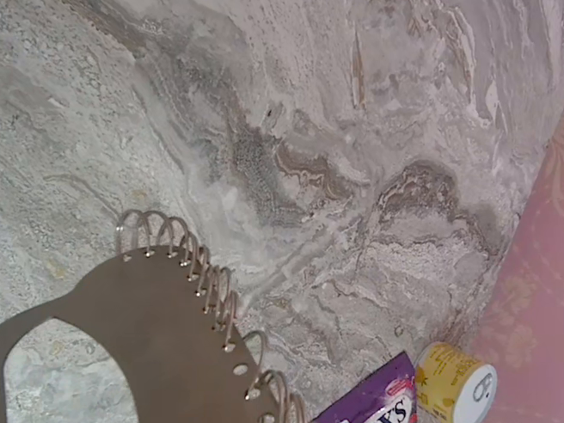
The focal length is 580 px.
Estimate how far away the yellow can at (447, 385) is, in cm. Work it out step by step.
Real span ≈ 8.5 cm
Opposite edges: (417, 370), (489, 406)
Span in the image = √((489 - 417)² + (406 - 370)²) = 80 px
Distance from the camera = focal length · real span / span in the image = 580 · 8.5 / 80 = 61.6 cm
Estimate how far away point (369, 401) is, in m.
0.564
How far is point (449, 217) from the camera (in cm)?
58.3
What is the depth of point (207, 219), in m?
0.398
